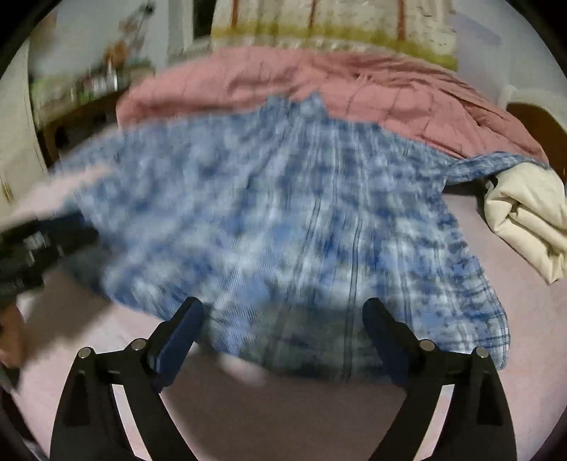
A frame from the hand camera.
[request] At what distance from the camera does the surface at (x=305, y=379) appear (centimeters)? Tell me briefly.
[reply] The z-distance from the camera to the surface at (x=305, y=379) is 10.6 centimeters.
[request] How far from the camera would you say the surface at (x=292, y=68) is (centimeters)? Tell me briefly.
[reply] Looking through the camera, the surface at (x=292, y=68) is about 55.0 centimeters away.
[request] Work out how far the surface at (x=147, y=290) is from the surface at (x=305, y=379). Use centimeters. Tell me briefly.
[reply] The distance of the surface at (x=147, y=290) from the surface at (x=305, y=379) is about 11.9 centimeters.
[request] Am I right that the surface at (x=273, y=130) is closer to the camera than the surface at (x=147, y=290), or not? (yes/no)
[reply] no
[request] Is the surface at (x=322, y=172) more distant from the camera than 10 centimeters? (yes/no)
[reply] yes
